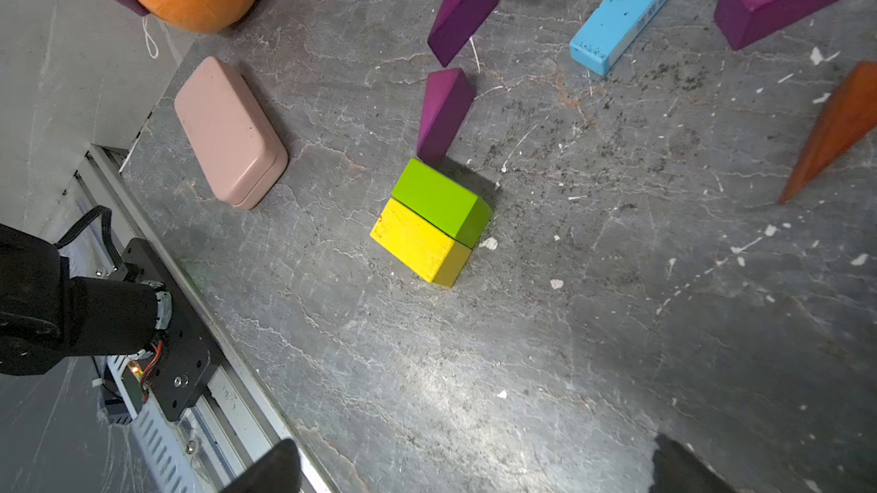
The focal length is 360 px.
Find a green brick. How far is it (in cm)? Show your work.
Position in the image: (433, 195)
Opposite edges: (400, 177), (483, 228)
Size in pixels = sqrt((483 - 400)^2 + (228 - 177)^2) = 97 px
Physical size: about 6.5 cm
Distance from the camera = focal length * physical size / size in pixels = 360 * 6.5 / 97 = 24.1 cm
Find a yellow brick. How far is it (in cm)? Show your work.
Position in the image: (415, 241)
Opposite edges: (378, 218), (459, 272)
Size in pixels = sqrt((459 - 378)^2 + (272 - 218)^2) = 97 px
Physical size: about 6.4 cm
Distance from the camera = focal length * physical size / size in pixels = 360 * 6.4 / 97 = 23.8 cm
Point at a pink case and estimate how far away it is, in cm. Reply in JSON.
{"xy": [239, 149], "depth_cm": 31.6}
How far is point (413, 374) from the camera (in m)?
0.244
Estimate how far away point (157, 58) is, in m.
0.486
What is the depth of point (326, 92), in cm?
33.2
